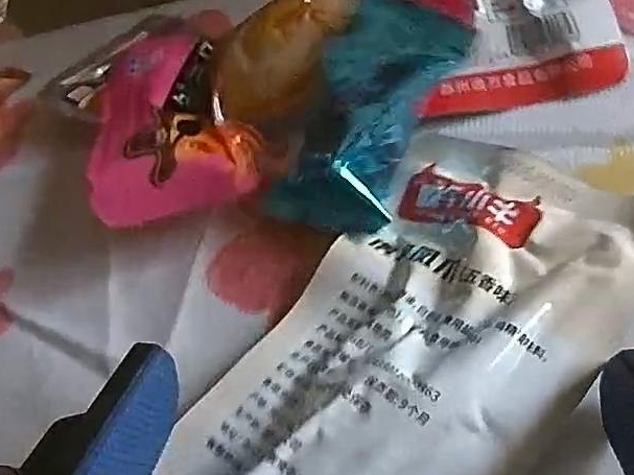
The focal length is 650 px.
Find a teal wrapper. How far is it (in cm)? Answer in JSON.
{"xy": [396, 47], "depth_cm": 16.6}
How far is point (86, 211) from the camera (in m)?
0.193
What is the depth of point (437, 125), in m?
0.181
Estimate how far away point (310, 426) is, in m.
0.125
